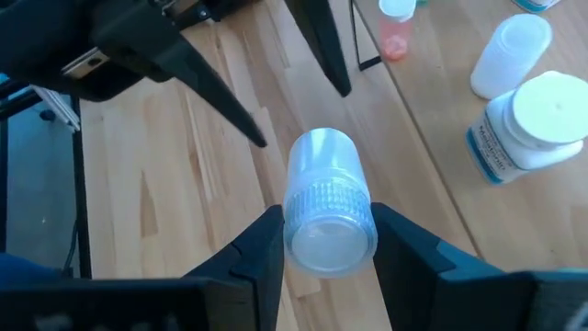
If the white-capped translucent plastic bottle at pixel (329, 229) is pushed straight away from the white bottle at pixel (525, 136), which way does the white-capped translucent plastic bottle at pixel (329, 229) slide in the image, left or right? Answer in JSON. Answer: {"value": "left"}
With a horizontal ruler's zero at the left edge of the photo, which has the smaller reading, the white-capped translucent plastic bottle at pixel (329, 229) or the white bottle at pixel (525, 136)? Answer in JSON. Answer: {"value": "the white-capped translucent plastic bottle"}
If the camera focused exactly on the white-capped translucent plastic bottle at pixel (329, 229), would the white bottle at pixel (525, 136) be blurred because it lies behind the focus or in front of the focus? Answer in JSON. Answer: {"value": "behind the focus"}
